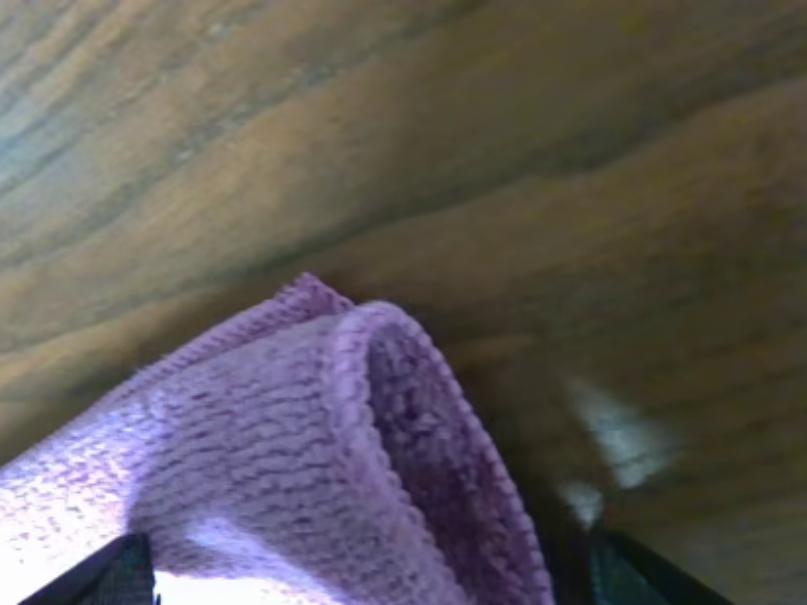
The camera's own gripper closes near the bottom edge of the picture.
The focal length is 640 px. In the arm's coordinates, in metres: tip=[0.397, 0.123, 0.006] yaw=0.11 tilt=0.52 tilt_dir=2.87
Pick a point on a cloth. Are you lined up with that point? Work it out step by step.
Cloth: pixel (288, 451)
Spot straight below the gripper: (363, 583)
Error right in the image ~ -0.005 m
Error up in the image ~ 0.024 m
Image right, in the arm's axes = (cos(yaw), sin(yaw)) = (cos(0.11), sin(0.11)) = (0.994, 0.110)
Image up, in the arm's axes = (-sin(yaw), cos(yaw)) = (-0.110, 0.994)
Move = error right * image right + error up * image up = -0.005 * (0.994, 0.110) + 0.024 * (-0.110, 0.994) = (-0.008, 0.023) m
Target = tip + move = (0.397, 0.123) + (-0.008, 0.023) = (0.389, 0.146) m
Length of the move = sqrt((-0.008)**2 + 0.023**2) = 0.024 m
Lined up (within 0.02 m)? 0.024 >= 0.02, so no
